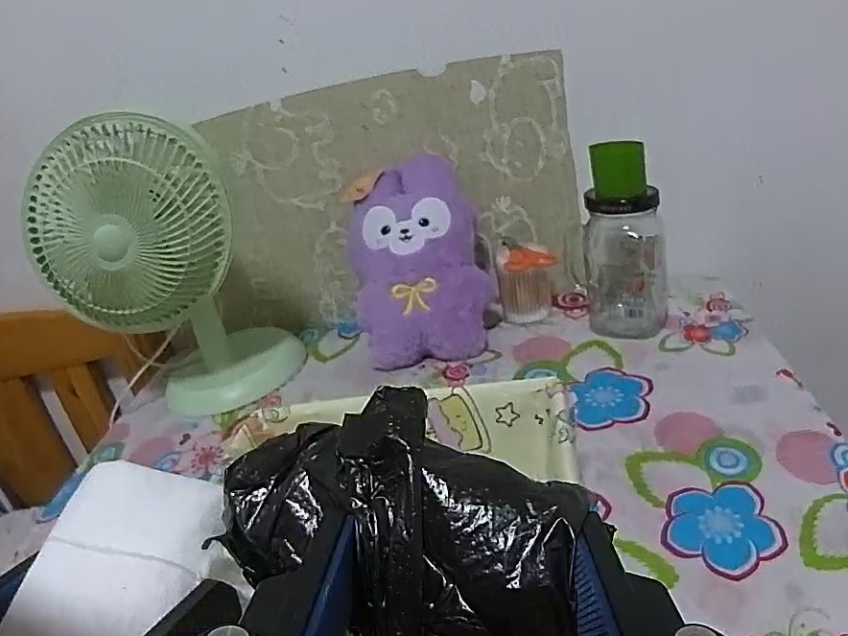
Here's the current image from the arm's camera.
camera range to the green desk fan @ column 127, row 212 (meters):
0.432
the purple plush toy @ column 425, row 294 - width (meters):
0.122
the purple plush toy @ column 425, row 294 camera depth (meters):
0.564
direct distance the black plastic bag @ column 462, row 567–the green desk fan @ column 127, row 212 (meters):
0.466
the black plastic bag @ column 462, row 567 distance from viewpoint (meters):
0.108
